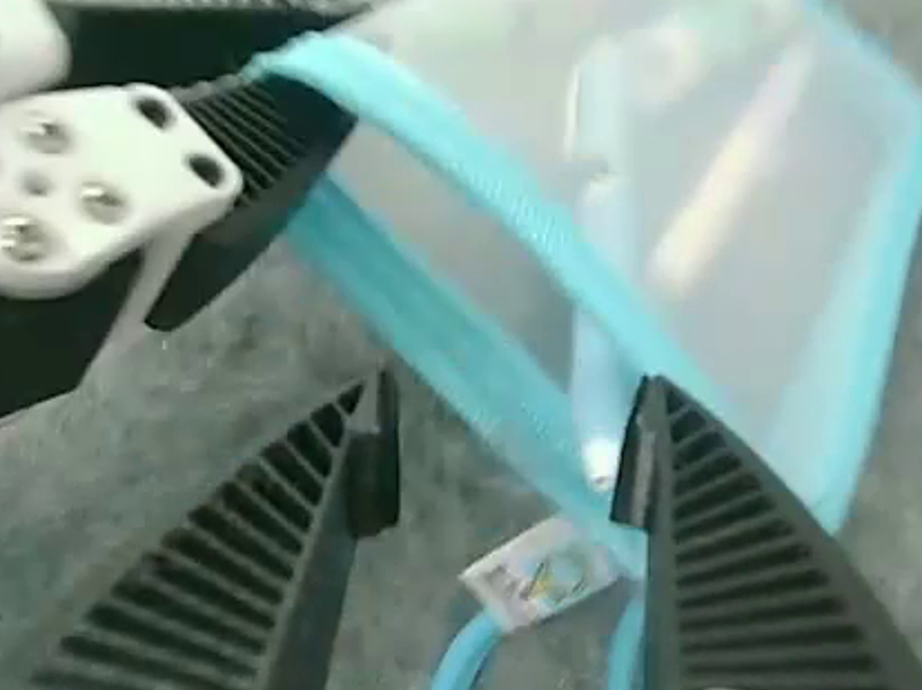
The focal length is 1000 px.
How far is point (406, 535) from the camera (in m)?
0.246
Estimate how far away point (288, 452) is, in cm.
10.9
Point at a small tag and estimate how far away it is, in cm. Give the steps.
Pixel: (546, 570)
Edge pixels: (515, 536), (560, 611)
Apparent size = √((560 − 515)² + (611 − 536)²) = 87 px
True size ≈ 2.1 cm
Depth = focal length × true size / apparent size = 1000 × 2.1 / 87 = 24.1 cm
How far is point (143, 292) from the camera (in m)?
0.129
